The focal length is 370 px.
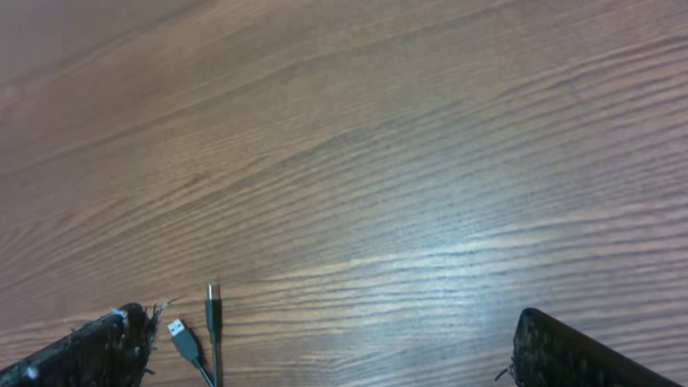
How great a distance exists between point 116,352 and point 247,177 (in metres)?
0.293

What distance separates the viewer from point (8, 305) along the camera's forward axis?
40.7 cm

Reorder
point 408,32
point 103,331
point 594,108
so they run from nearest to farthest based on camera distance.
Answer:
point 103,331
point 594,108
point 408,32

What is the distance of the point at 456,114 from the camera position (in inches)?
12.64

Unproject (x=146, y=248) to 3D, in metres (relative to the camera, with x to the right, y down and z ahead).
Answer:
(-0.205, 0.057, 0.374)

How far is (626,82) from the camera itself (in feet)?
0.944

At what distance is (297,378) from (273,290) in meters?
0.073

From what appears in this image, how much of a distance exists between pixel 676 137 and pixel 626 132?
0.030 m

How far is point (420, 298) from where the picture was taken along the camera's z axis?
282mm

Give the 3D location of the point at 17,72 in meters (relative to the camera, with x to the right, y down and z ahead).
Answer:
(-0.496, -0.183, 0.542)

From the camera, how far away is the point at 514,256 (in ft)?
0.891

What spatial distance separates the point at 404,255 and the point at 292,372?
5.10 inches

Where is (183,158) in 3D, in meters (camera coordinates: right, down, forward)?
(-0.177, -0.039, 0.399)

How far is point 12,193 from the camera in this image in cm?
46.9

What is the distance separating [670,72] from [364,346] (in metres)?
0.315

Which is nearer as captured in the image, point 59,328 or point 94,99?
point 59,328

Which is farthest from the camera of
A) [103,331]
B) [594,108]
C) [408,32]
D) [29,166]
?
[29,166]

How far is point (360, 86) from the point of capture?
361 mm

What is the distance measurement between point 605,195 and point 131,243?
1.426ft

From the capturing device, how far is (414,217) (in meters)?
0.303

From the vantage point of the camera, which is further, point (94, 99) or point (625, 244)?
point (94, 99)

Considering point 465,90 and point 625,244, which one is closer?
point 625,244

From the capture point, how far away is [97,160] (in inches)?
17.32
